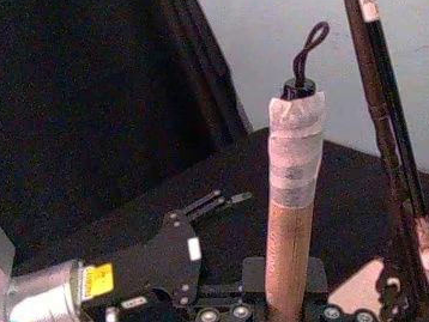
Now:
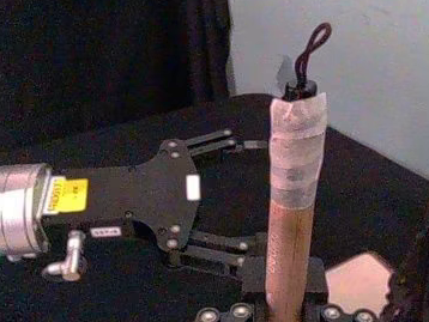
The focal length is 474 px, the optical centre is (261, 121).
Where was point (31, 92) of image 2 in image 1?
[71, 180]
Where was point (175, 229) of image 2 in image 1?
[185, 288]
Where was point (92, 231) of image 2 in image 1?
[124, 304]
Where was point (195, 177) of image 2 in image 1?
[195, 239]
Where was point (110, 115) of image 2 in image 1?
[145, 180]
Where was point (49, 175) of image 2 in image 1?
[81, 267]
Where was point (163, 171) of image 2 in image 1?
[169, 241]
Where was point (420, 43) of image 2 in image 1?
hidden
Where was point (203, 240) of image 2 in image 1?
[209, 291]
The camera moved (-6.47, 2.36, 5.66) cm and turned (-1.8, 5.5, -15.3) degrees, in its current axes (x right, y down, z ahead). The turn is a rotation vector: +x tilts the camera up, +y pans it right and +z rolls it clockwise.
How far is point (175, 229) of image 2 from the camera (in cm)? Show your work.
Same point in image 1: (185, 288)
Lens distortion: small
Without the rotation = (185, 288) rotated by (1.8, -5.5, 15.3) degrees = (99, 243)
Disparity in x = 99 - 175 = -76 px
Pixels from centre = 99 - 261 = -162 px
Depth = (focal length × move right - pixels from centre × move ahead) / disparity = (474 × (-6.47) - (-162) × 5.66) / (-76) = (-3066.78 - (-916.92)) / (-76) = -2149.86 / (-76) = 28.3 cm
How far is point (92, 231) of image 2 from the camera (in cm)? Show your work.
Same point in image 1: (124, 304)
Lens distortion: small
Without the rotation = (124, 304) rotated by (1.8, -5.5, 15.3) degrees = (32, 244)
Disparity in x = 32 - 92 = -60 px
Pixels from centre = 32 - 261 = -229 px
Depth = (focal length × move right - pixels from centre × move ahead) / disparity = (474 × (-6.47) - (-229) × 5.66) / (-60) = (-3066.78 - (-1296.14)) / (-60) = -1770.64 / (-60) = 29.5 cm
